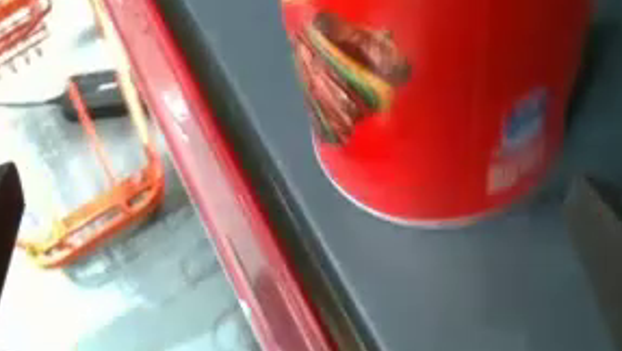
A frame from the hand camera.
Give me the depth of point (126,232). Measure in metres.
1.239 metres

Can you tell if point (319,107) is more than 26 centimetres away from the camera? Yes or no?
no

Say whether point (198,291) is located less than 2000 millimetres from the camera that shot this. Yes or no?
yes

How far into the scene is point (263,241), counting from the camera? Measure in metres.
0.210 metres

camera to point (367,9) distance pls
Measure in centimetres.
13.4 centimetres

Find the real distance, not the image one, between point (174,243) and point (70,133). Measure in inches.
12.9 inches

